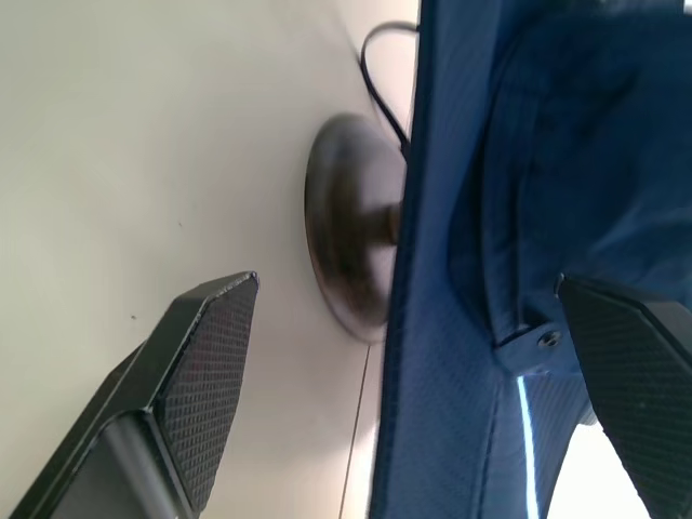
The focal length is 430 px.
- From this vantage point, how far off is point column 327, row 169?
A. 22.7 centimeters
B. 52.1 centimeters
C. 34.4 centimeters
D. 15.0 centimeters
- A
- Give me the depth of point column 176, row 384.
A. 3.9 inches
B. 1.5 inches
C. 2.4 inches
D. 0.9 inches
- C
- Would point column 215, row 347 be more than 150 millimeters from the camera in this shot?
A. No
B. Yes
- A
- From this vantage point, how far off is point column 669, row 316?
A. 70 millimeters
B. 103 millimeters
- A
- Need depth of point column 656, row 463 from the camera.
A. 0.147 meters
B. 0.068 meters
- B
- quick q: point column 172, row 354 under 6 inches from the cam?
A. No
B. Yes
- B
